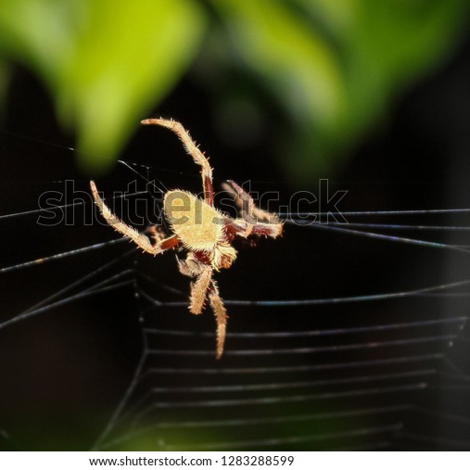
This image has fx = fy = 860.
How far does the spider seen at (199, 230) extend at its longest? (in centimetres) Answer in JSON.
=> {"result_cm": 5}
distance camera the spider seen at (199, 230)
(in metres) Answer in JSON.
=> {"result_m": 0.18}
